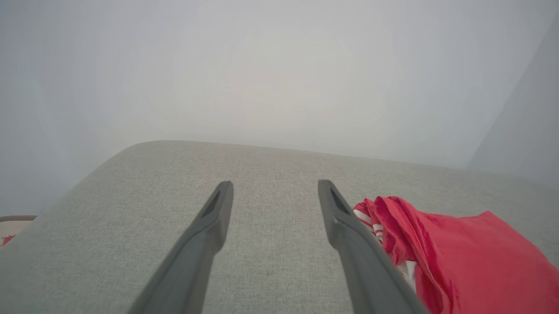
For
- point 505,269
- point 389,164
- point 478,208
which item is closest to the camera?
point 505,269

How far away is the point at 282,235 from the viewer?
260 mm

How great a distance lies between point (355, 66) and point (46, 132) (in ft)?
2.975

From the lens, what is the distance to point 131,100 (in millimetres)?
585

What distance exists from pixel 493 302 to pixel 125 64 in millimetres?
772

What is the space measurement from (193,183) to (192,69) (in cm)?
35.4

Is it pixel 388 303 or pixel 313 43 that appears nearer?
pixel 388 303

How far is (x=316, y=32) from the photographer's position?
0.508 m

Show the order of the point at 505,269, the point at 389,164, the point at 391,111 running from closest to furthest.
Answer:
the point at 505,269 → the point at 389,164 → the point at 391,111

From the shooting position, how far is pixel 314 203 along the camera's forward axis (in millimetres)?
310

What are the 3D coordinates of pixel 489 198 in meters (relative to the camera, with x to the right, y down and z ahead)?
(0.378, 0.083, 0.364)

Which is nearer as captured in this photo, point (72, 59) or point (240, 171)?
point (240, 171)

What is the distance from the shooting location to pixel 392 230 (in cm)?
21.6

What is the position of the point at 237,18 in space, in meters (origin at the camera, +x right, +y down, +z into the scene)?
(-0.093, -0.310, 0.489)

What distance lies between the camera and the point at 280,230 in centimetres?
26.5

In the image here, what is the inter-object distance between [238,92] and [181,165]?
0.288 meters

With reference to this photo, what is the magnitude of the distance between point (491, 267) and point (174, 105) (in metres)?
0.681

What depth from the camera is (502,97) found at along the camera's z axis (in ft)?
1.990

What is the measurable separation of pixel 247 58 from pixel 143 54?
261 mm

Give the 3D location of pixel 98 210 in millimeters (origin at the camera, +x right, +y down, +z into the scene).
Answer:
(-233, 77, 272)

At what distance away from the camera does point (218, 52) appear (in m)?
0.530

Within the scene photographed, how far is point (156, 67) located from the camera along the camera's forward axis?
0.544m

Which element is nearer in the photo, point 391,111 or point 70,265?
point 70,265
